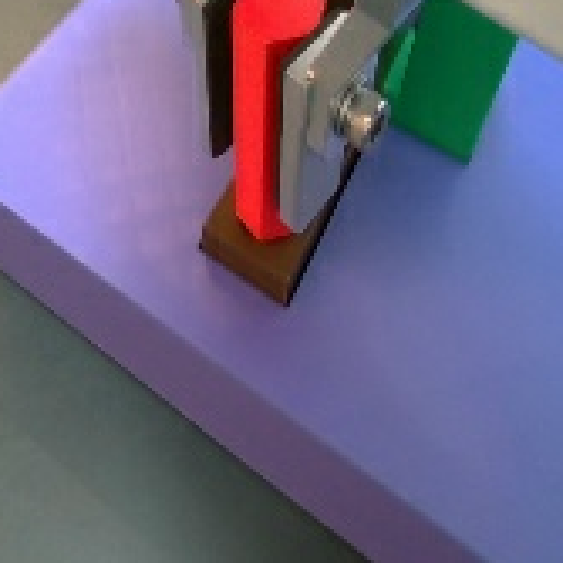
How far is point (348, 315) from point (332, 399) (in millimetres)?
22

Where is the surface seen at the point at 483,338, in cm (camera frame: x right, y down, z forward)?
(6.1, 1.3, 16.5)

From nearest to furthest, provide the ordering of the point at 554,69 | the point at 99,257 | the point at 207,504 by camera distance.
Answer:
the point at 99,257
the point at 207,504
the point at 554,69

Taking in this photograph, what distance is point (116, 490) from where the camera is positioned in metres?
0.19

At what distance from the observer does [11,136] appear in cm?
18.3

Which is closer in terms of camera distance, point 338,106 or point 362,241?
point 338,106

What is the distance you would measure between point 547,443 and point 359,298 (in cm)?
6.0

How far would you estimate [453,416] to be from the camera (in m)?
0.15

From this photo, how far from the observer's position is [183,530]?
7.26 inches

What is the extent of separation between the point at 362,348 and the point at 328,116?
0.06 meters

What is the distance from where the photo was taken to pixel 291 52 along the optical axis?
0.403 feet

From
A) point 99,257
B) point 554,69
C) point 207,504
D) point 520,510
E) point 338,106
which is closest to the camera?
point 338,106

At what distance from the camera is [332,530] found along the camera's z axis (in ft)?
0.62

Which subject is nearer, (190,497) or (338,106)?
(338,106)

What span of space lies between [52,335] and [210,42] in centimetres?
12.6

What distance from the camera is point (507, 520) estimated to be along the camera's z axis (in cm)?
14.2

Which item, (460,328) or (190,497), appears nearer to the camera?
(460,328)

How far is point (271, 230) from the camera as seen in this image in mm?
159

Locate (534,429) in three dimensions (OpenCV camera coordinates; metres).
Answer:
(0.071, 0.031, 0.154)

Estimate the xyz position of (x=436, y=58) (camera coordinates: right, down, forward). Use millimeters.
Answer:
(51, -55, 177)

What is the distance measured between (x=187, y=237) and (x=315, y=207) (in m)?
0.05

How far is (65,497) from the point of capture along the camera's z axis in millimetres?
185

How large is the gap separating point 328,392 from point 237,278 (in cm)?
3.9
